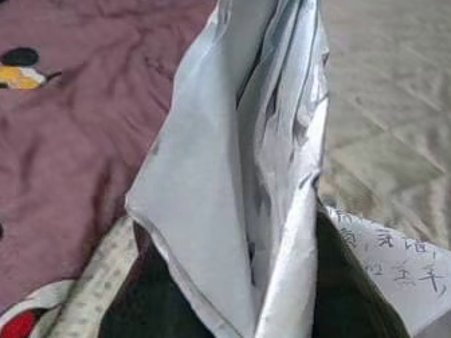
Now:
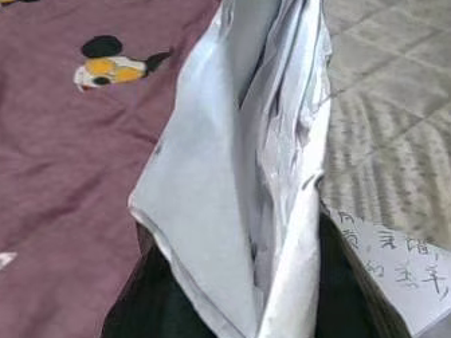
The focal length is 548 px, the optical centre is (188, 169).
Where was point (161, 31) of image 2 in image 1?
[77, 52]
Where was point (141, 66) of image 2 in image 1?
[41, 79]
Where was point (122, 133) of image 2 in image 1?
out of view
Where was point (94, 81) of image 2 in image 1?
out of view
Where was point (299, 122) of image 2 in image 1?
on the gripper
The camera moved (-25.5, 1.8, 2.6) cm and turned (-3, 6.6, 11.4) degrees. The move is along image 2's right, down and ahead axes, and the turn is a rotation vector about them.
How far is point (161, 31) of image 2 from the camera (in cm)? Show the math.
Match in image 1: (77, 52)
Lens distortion: small
With the camera's turn undone = (77, 52) rotated by (3, -6.6, -11.4) degrees = (-17, 49)
Shift in x = -17 - 161 = -178 px
Pixels from centre = -17 - 188 = -205 px
Depth = (focal length · move right - pixels from centre · move ahead) / shift = (548 · (-25.5) - (-205) · 2.6) / (-178) = (-13974 - (-533)) / (-178) = -13441 / (-178) = 75.5 cm
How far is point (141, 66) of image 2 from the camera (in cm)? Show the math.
Match in image 1: (41, 79)
Lens distortion: small
With the camera's turn undone = (41, 79) rotated by (3, -6.6, -11.4) degrees = (-49, 84)
Shift in x = -49 - 141 = -190 px
Pixels from centre = -49 - 188 = -237 px
Depth = (focal length · move right - pixels from centre · move ahead) / shift = (548 · (-25.5) - (-237) · 2.6) / (-190) = (-13974 - (-616.2)) / (-190) = -13357.8 / (-190) = 70.3 cm
